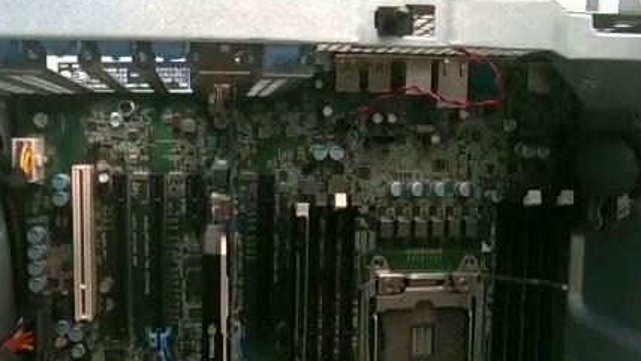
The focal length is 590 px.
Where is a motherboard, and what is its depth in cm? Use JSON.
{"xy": [258, 252], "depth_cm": 34.1}
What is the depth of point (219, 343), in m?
0.274
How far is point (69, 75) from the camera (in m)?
0.250
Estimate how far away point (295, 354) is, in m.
0.346
